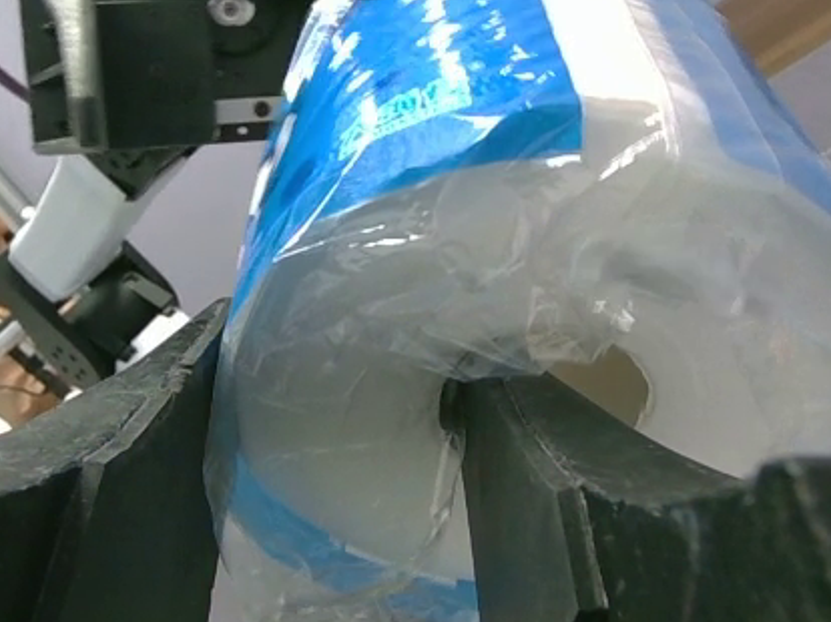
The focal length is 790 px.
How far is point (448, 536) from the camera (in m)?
0.120
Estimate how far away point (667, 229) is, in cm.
9.2
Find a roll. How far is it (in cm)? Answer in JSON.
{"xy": [532, 169], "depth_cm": 9.2}
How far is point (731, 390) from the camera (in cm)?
10.6
